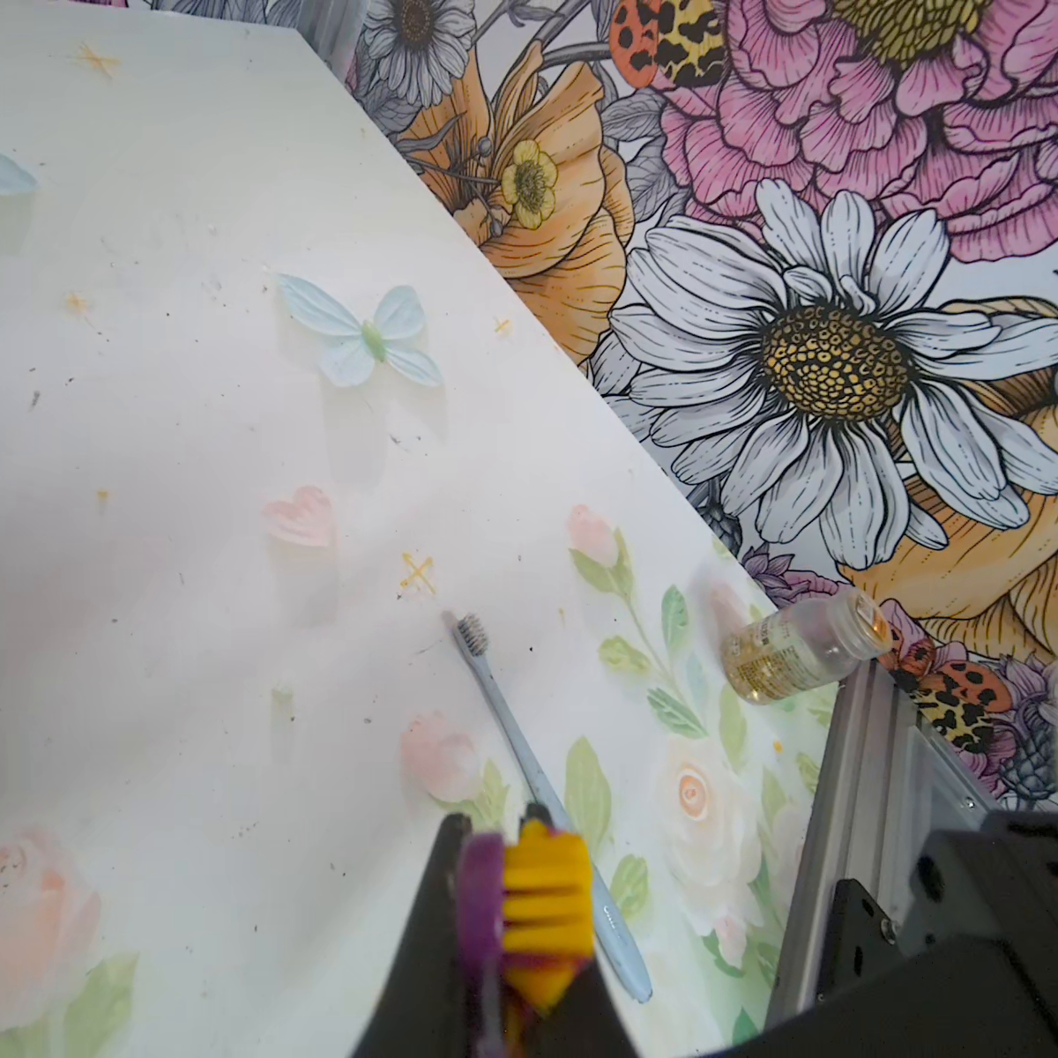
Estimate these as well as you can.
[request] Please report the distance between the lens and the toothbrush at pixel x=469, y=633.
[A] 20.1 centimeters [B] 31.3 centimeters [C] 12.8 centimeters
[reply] [B]
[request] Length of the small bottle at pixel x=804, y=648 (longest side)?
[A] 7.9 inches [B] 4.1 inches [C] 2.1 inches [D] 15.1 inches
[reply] [B]
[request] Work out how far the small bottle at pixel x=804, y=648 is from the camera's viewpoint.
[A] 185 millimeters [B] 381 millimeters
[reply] [B]
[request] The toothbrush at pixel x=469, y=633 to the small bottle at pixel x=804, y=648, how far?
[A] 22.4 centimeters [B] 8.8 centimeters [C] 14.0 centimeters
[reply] [A]
